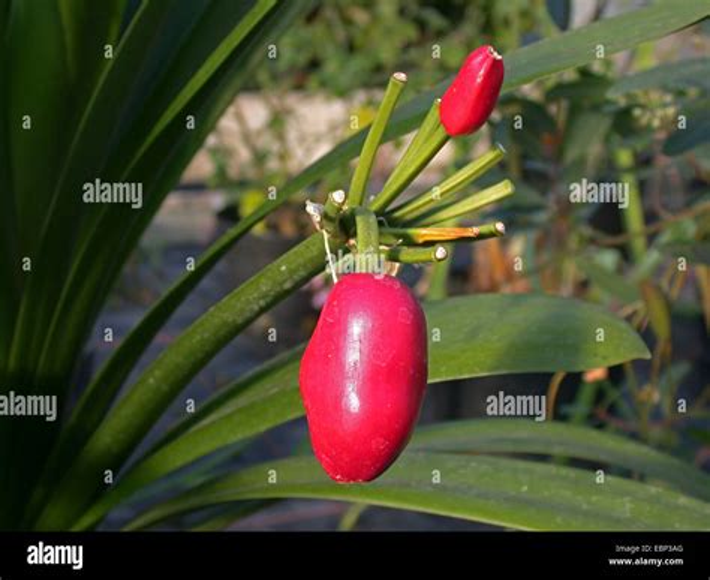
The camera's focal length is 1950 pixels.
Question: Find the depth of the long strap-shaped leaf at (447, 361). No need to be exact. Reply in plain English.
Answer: About 15 inches.

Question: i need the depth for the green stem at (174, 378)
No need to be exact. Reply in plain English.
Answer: The green stem at (174, 378) sits about 14 inches away.

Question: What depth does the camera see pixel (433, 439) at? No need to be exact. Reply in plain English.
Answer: Its depth is about 17 inches.

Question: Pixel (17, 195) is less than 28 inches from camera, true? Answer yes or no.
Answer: Yes.

